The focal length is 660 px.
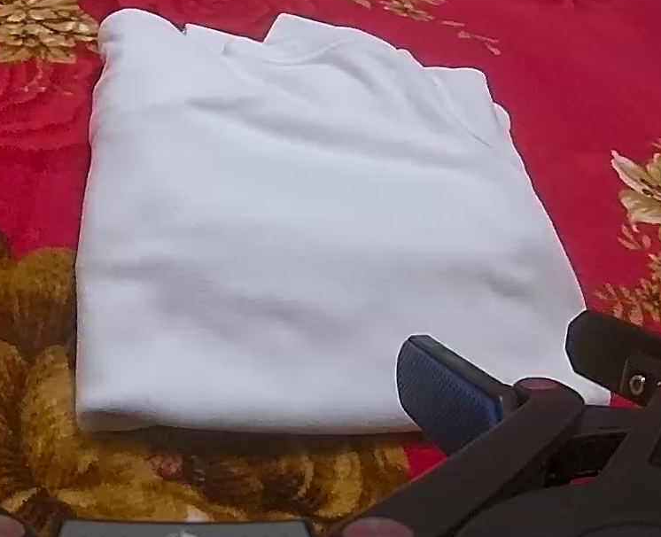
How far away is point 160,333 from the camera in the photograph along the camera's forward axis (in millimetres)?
251

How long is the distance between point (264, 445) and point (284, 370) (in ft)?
0.105

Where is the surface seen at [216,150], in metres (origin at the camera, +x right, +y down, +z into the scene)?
(-0.052, -0.054, 0.297)

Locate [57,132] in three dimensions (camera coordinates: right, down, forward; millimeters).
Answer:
(-156, -77, 351)

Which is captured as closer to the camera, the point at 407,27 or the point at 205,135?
the point at 205,135

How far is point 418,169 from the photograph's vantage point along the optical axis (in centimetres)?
33.5

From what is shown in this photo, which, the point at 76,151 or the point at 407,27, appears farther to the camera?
the point at 407,27

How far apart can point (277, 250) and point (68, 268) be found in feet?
0.325

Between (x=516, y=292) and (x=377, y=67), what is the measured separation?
169mm

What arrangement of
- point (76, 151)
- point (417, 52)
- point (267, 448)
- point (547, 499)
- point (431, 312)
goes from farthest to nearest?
point (417, 52)
point (76, 151)
point (431, 312)
point (267, 448)
point (547, 499)

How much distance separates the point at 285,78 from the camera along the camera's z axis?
1.206 ft

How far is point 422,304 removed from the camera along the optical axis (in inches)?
11.36

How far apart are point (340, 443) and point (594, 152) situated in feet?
1.130

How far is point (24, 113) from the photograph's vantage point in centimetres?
35.5

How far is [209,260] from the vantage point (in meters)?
0.266

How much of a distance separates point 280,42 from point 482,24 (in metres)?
0.304

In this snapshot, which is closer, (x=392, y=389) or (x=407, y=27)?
(x=392, y=389)

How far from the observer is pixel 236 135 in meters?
0.308

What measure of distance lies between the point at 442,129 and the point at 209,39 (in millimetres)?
183

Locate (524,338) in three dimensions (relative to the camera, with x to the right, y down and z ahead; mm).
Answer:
(93, 34, 304)

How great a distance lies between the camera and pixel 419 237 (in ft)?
0.994

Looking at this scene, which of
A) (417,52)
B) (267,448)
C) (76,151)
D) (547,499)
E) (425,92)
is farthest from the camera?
(417,52)

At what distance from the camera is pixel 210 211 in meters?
0.276
